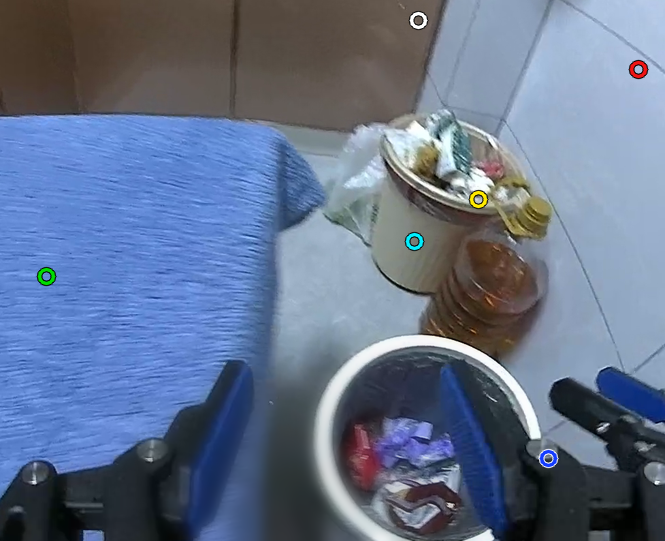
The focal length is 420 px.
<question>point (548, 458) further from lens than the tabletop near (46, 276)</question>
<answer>no</answer>
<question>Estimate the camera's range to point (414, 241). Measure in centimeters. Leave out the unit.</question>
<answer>73.8</answer>
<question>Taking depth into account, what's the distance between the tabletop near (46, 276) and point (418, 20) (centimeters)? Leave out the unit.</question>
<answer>89.2</answer>
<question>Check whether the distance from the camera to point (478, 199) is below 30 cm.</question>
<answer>no</answer>
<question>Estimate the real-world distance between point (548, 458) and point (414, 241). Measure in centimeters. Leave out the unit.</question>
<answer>68.1</answer>
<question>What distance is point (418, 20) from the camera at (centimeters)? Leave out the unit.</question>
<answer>80.1</answer>
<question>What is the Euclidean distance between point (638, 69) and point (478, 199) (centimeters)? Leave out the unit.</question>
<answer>32.5</answer>
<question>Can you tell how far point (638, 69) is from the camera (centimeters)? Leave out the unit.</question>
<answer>39.9</answer>
